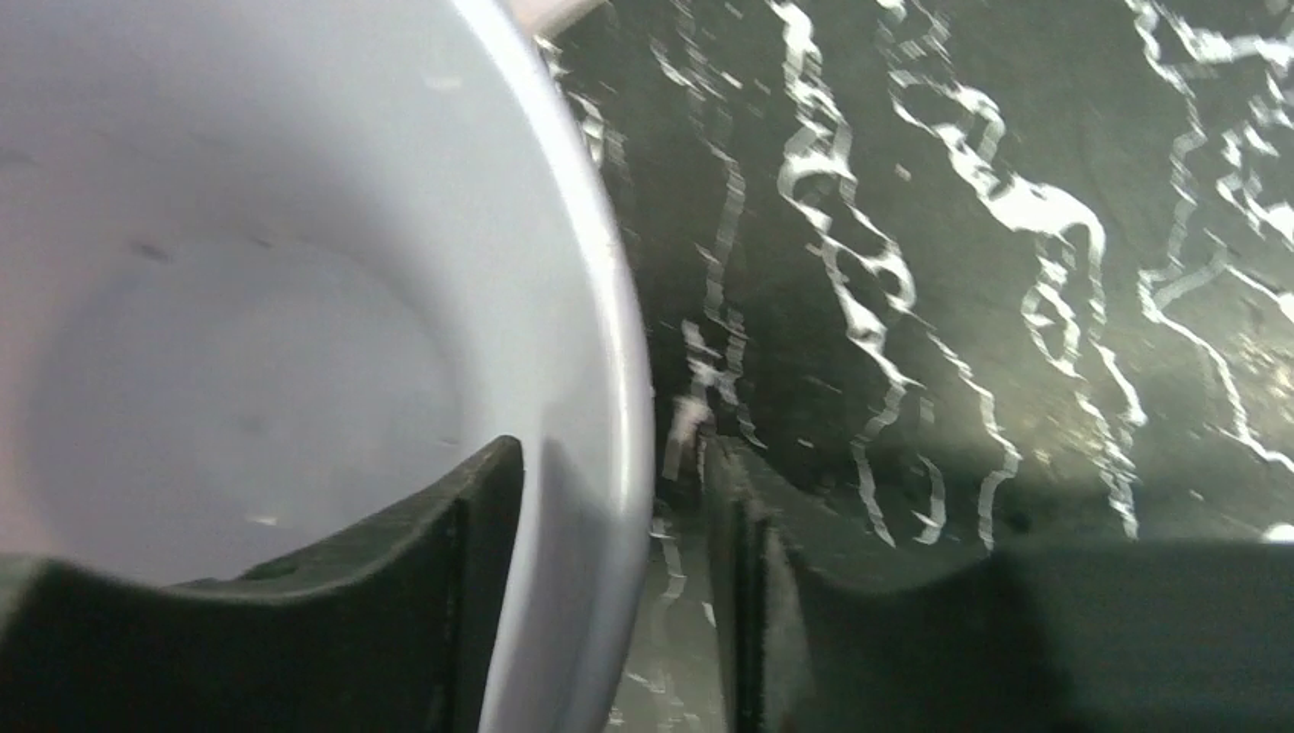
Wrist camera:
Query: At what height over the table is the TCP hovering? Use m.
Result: 0.113
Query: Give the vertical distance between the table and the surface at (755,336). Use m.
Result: 0.000
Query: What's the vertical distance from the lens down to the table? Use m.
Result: 0.229
